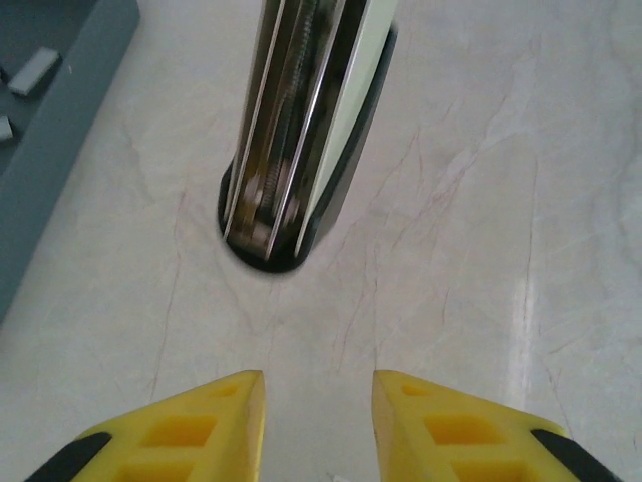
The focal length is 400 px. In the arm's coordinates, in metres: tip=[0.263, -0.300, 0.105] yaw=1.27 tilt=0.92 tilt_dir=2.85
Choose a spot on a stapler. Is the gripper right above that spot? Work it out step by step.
Stapler: at (324, 50)
Spot straight below the gripper: (320, 412)
Error right in the image ≈ 0.001 m
Error up in the image ≈ 0.056 m
Image right, in the arm's axes = (cos(yaw), sin(yaw)) = (cos(1.27), sin(1.27)) = (0.296, 0.955)
Image up, in the arm's axes = (-sin(yaw), cos(yaw)) = (-0.955, 0.296)
Move = error right × image right + error up × image up = 0.001 × (0.296, 0.955) + 0.056 × (-0.955, 0.296) = (-0.053, 0.018) m
New position = tip + move = (0.263, -0.300) + (-0.053, 0.018) = (0.210, -0.282) m
Distance to move = √((-0.053)² + 0.018²) = 0.056 m
Lined up (within 0.02 m)? 0.056 ≥ 0.02, so no
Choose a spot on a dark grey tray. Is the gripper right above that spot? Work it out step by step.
Dark grey tray: at (90, 32)
Spot straight below the gripper: (320, 412)
Error right in the image ≈ -0.126 m
Error up in the image ≈ 0.192 m
Image right, in the arm's axes = (cos(yaw), sin(yaw)) = (cos(1.27), sin(1.27)) = (0.296, 0.955)
Image up, in the arm's axes = (-sin(yaw), cos(yaw)) = (-0.955, 0.296)
Move = error right × image right + error up × image up = -0.126 × (0.296, 0.955) + 0.192 × (-0.955, 0.296) = (-0.221, -0.063) m
New position = tip + move = (0.263, -0.300) + (-0.221, -0.063) = (0.042, -0.363) m
Distance to move = √((-0.221)² + (-0.063)²) = 0.230 m
Lined up (within 0.02 m)? 0.230 ≥ 0.02, so no
